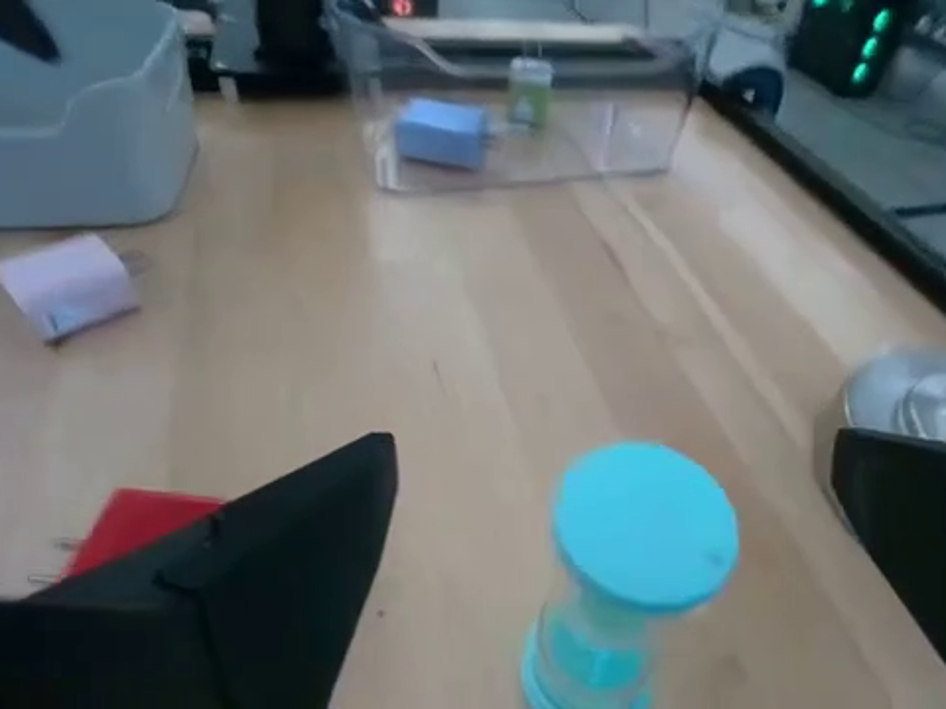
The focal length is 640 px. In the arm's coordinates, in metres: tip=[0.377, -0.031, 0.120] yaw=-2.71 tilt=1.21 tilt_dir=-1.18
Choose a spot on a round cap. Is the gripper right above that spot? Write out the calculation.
Round cap: pixel (647, 540)
Spot straight below the gripper: (590, 586)
Error right in the picture ≈ 0.013 m
Error up in the picture ≈ 0.012 m
Picture right, in the arm's axes = (cos(yaw), sin(yaw)) = (cos(-2.71), sin(-2.71)) = (-0.908, -0.418)
Picture up, in the arm's axes = (-sin(yaw), cos(yaw)) = (0.418, -0.908)
Move = error right * picture right + error up * picture up = 0.013 * (-0.908, -0.418) + 0.012 * (0.418, -0.908) = (-0.007, -0.016) m
Goal = tip + move = (0.377, -0.031) + (-0.007, -0.016) = (0.370, -0.047) m
Length of the move = sqrt((-0.007)^2 + (-0.016)^2) = 0.017 m
Lined up (within 0.02 m)? 0.017 < 0.02, so yes
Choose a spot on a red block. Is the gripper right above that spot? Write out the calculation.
Red block: pixel (142, 513)
Spot straight below the gripper: (590, 586)
Error right in the picture ≈ -0.138 m
Error up in the picture ≈ 0.052 m
Picture right, in the arm's axes = (cos(yaw), sin(yaw)) = (cos(-2.71), sin(-2.71)) = (-0.908, -0.418)
Picture up, in the arm's axes = (-sin(yaw), cos(yaw)) = (0.418, -0.908)
Move = error right * picture right + error up * picture up = -0.138 * (-0.908, -0.418) + 0.052 * (0.418, -0.908) = (0.147, 0.010) m
Goal = tip + move = (0.377, -0.031) + (0.147, 0.010) = (0.524, -0.021) m
Length of the move = sqrt(0.147^2 + 0.010^2) = 0.147 m
Lined up (within 0.02 m)? 0.147 >= 0.02, so no
